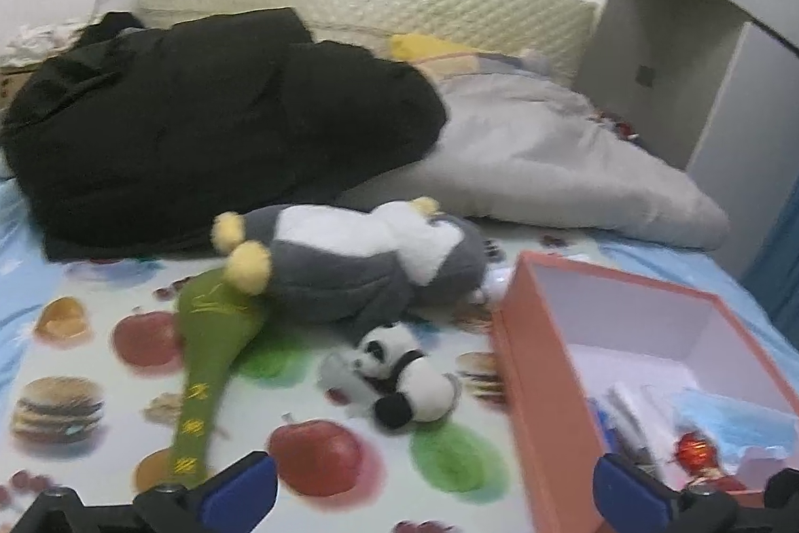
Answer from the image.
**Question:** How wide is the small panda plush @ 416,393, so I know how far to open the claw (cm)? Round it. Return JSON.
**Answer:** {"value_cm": 7}

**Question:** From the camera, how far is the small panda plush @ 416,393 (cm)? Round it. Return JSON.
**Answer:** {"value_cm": 46}

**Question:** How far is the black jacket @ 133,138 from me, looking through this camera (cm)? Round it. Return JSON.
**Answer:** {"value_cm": 52}

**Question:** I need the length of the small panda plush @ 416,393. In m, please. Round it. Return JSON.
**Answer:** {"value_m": 0.10}

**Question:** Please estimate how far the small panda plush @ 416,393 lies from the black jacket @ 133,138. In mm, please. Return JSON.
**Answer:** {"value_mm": 476}

